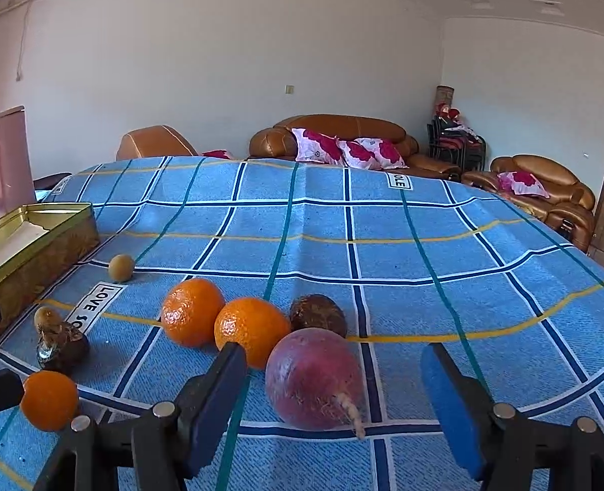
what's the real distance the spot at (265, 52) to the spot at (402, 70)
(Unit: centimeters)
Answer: About 189.1 centimeters apart.
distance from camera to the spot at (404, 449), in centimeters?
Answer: Depth: 12.8 centimeters.
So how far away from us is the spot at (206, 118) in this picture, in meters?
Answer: The spot at (206, 118) sits about 2.463 meters away.
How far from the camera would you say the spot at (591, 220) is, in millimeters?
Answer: Roughly 2160 millimeters from the viewpoint.
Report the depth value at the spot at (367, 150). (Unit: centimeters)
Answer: 275.0 centimeters or so.
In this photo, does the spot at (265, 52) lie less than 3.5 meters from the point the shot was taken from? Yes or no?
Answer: Yes
